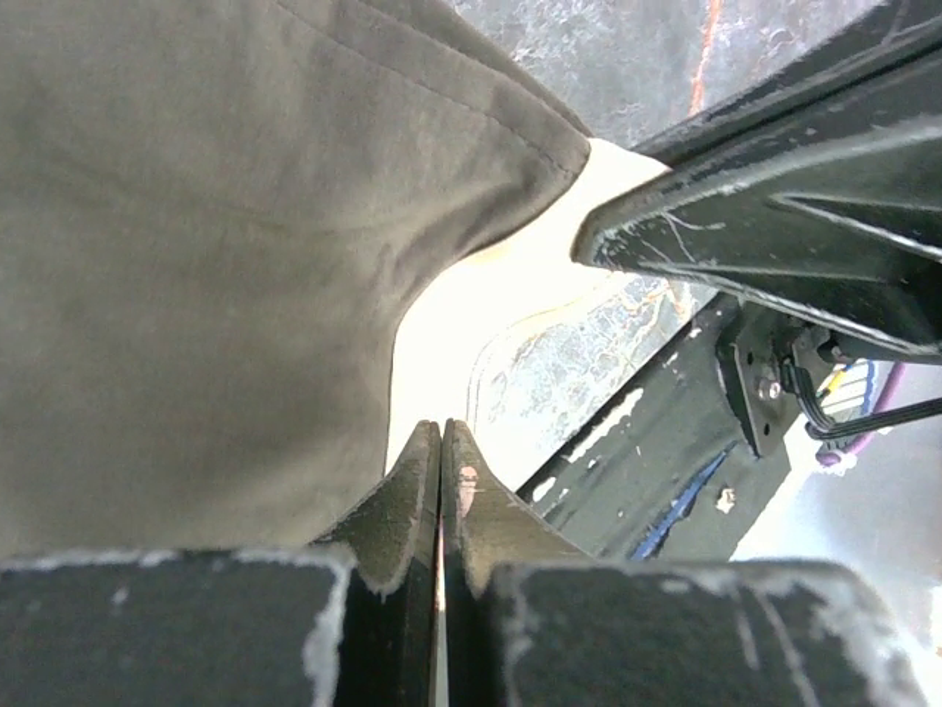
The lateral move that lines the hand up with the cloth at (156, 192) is 2.3 in left.
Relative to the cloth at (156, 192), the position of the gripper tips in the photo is lower.
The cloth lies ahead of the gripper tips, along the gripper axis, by 1.2 in.
